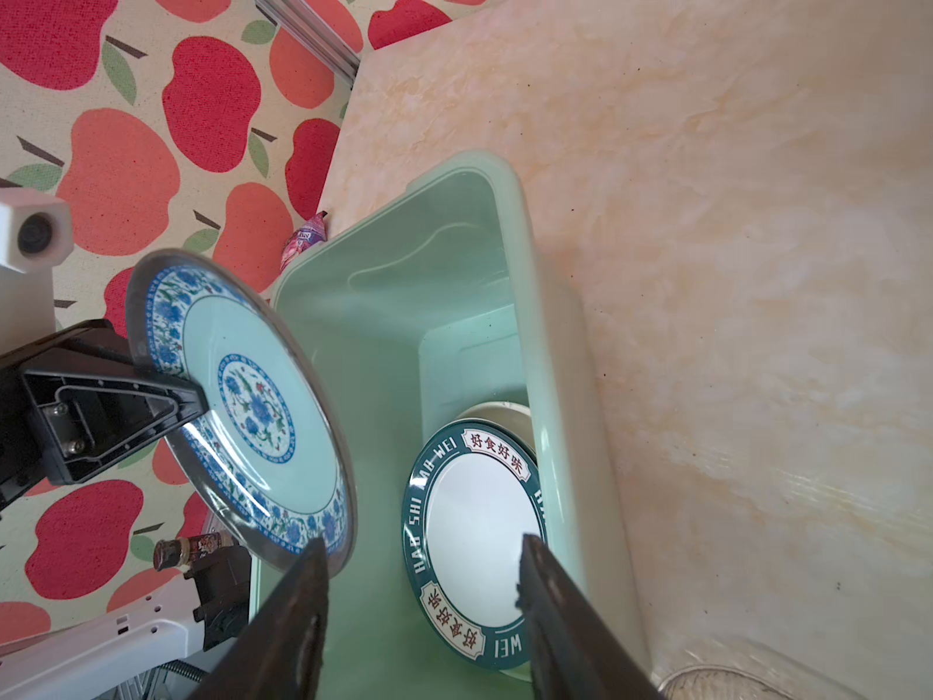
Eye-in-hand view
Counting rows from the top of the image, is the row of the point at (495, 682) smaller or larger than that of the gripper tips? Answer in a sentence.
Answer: The row number is larger for the point at (495, 682).
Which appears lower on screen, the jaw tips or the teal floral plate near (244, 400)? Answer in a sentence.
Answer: In the image, the jaw tips appear lower than the teal floral plate near (244, 400).
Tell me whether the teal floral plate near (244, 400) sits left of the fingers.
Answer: Yep.
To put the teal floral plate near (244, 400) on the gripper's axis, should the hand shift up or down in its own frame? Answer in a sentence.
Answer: For pointing at the teal floral plate near (244, 400), the required vertical shift in gripper coordinates is down.
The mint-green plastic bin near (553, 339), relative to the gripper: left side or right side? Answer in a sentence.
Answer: In this image, the mint-green plastic bin near (553, 339) sits on the gripper's right.
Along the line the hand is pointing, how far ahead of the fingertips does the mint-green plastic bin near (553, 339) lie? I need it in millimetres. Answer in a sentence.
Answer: The gripper's remaining advance to be level with the mint-green plastic bin near (553, 339) is 114 millimetres.
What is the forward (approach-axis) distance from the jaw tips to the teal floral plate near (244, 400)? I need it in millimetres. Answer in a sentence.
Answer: The forward distance from the fingertips along the tool axis to the teal floral plate near (244, 400) is 93 millimetres.
